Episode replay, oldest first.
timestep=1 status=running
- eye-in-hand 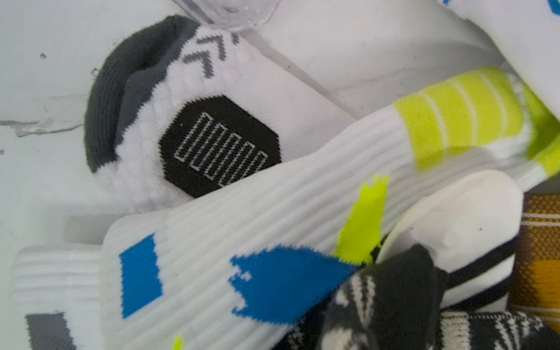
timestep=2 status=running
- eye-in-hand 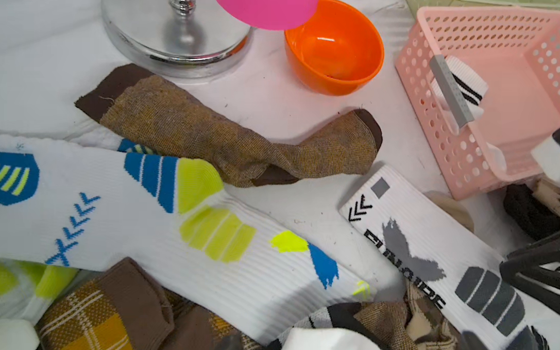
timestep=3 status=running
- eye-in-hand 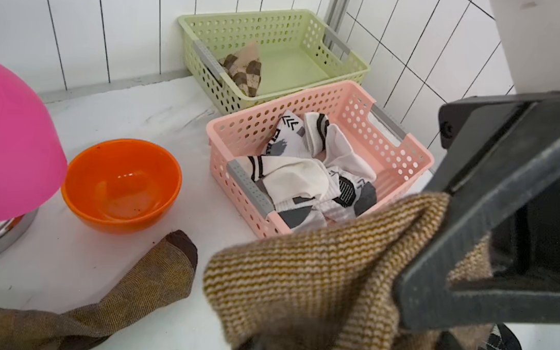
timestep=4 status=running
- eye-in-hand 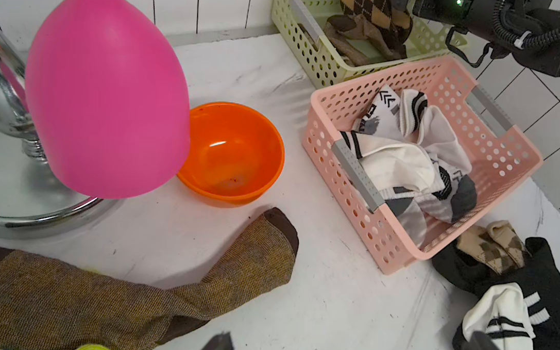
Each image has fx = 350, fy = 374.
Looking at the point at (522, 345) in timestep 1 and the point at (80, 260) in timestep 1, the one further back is the point at (80, 260) in timestep 1.
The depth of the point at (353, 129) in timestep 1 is 13 cm.
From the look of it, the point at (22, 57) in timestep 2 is 34 cm from the camera.
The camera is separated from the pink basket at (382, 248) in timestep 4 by 37 cm.
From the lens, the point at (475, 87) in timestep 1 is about 13 cm away.
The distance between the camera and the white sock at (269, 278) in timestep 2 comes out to 29 cm.
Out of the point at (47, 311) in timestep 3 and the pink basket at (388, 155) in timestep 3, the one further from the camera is the pink basket at (388, 155) in timestep 3.
